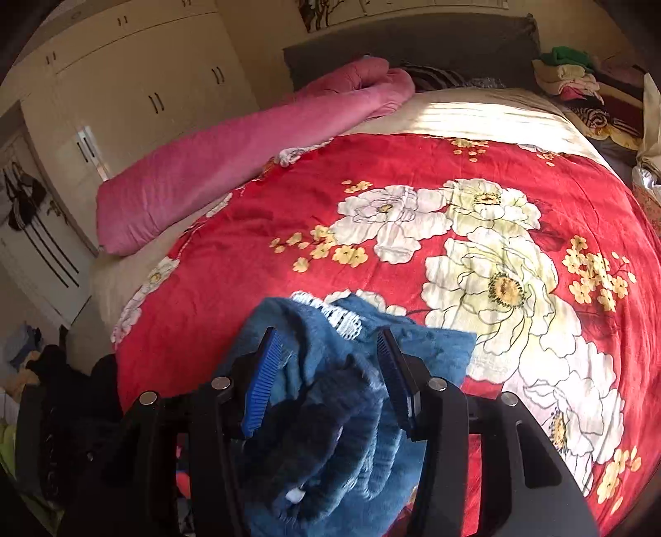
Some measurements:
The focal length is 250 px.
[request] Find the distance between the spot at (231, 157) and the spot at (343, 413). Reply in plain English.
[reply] The real-world distance between the spot at (231, 157) and the spot at (343, 413) is approximately 0.690 m.
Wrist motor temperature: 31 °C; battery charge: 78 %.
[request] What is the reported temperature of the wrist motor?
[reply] 31 °C
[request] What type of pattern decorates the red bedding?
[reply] Floral
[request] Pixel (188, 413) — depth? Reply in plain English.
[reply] The distance between the lens and pixel (188, 413) is 0.062 m.
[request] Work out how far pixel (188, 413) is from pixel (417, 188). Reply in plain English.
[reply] The 3D distance between pixel (188, 413) and pixel (417, 188) comes to 0.371 m.
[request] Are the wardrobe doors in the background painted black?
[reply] No, they are white.
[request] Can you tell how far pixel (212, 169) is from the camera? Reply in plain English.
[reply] The photo places pixel (212, 169) at a depth of 0.605 m.
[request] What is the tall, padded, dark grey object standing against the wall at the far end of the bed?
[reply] It is the headboard of the bed.
